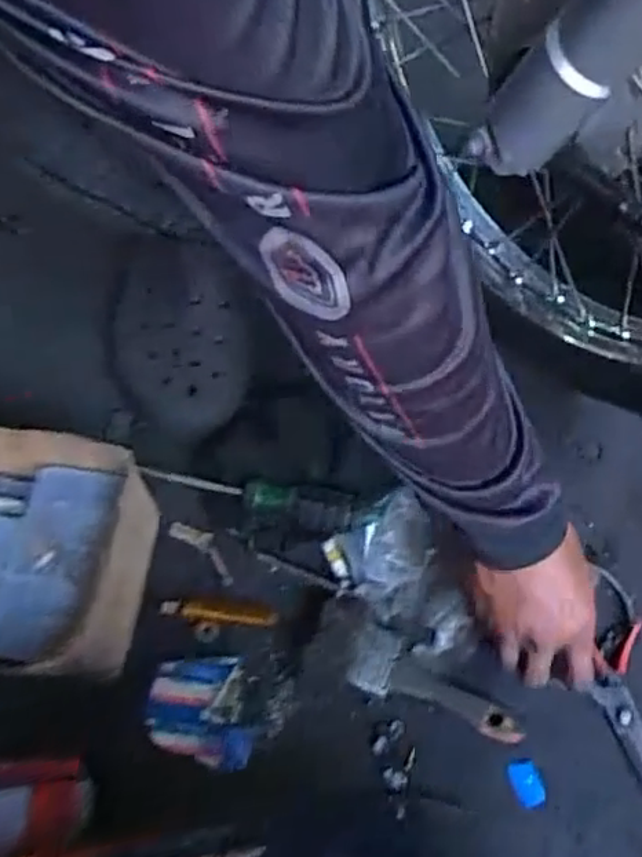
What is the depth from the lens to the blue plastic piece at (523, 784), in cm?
54.7
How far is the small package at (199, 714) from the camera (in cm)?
55.9
